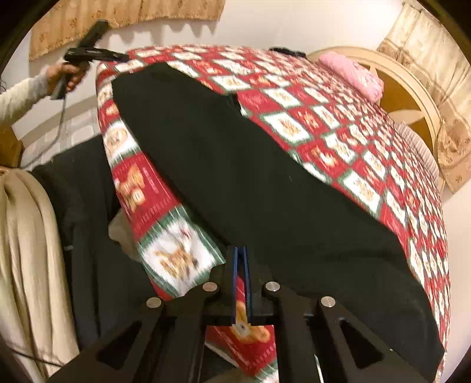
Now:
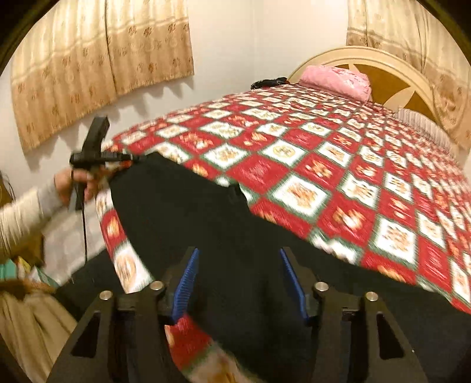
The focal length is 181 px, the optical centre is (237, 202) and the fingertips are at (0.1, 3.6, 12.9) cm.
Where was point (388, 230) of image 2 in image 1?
[357, 181]
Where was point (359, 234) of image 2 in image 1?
[331, 170]
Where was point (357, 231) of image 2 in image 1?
[329, 167]
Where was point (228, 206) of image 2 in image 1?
[225, 107]
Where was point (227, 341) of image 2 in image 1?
[197, 210]
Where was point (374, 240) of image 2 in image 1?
[342, 178]
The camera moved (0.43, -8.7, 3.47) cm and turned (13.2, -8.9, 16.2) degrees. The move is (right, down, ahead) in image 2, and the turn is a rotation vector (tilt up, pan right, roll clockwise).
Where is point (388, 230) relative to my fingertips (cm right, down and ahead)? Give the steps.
Same point in image 1: (357, 181)
Lens distortion: too large to triangulate
Estimated depth ≈ 20.7 cm
Right of the camera ≈ 23.7 cm
Down from the camera ≈ 4.4 cm
Offset = (right, down, depth) - fingertips = (23.7, 4.4, 20.7) - (0.1, 3.6, 12.9) = (23.6, 0.8, 7.8) cm
Would the fingertips close on that exact spot? no
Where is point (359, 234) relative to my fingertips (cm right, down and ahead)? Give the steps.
Same point in image 1: (331, 170)
Lens distortion: too large to triangulate
Estimated depth ≈ 21.4 cm
Right of the camera ≈ 17.6 cm
Down from the camera ≈ 4.6 cm
Offset = (right, down, depth) - fingertips = (17.6, 4.6, 21.4) - (0.1, 3.6, 12.9) = (17.5, 1.0, 8.5) cm
Would the fingertips close on that exact spot? no
